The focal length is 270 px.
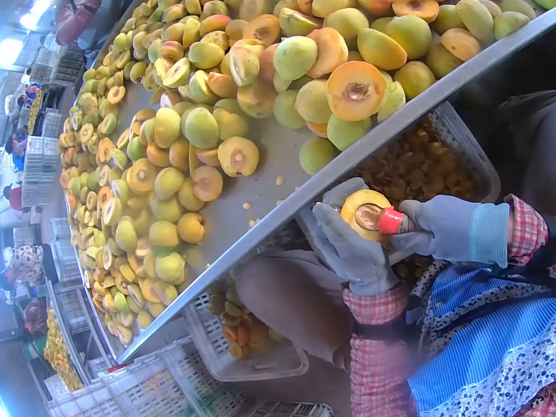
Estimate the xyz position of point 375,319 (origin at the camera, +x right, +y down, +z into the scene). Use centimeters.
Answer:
(10.6, 12.6, 26.8)

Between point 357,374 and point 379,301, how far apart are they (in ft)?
0.344

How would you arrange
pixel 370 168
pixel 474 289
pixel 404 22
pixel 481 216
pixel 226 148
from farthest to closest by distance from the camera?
pixel 370 168 → pixel 226 148 → pixel 474 289 → pixel 404 22 → pixel 481 216

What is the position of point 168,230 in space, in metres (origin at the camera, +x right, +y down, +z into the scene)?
(-0.201, 0.037, 0.458)

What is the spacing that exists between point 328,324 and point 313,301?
45 mm

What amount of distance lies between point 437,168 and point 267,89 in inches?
14.93

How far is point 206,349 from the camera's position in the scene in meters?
0.689

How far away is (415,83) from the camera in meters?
0.265

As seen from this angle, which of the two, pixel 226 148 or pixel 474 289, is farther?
pixel 226 148

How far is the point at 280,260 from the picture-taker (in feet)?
1.358

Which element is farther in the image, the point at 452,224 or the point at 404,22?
the point at 404,22

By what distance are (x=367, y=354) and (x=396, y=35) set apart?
389mm

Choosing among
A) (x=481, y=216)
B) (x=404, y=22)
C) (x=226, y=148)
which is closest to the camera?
(x=481, y=216)

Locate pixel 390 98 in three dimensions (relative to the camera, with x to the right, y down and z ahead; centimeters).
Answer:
(11.7, -12.2, 25.6)

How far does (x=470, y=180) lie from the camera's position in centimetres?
43.4

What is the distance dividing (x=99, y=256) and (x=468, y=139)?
0.879 meters

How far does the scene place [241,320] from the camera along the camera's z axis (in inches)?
28.61

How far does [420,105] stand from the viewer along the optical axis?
24.5 centimetres

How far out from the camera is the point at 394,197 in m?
0.585

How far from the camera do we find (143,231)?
51.9 centimetres

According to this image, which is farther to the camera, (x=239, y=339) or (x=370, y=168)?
(x=239, y=339)

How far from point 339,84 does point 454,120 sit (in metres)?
0.270

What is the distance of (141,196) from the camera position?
0.518 meters
